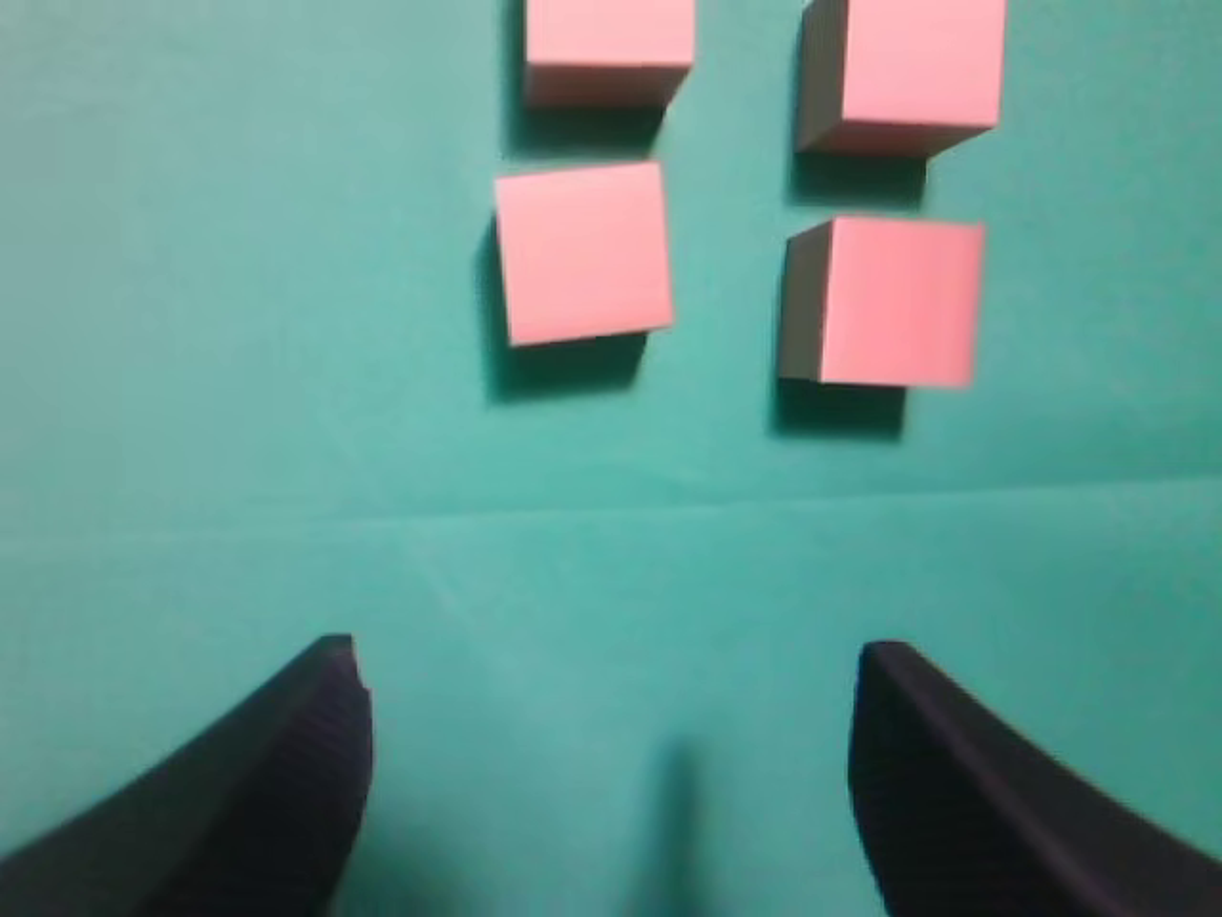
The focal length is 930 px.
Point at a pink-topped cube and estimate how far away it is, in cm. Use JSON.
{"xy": [583, 230], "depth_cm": 16.7}
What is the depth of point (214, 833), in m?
0.078
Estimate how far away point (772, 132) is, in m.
0.199
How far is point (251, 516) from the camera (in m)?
0.196
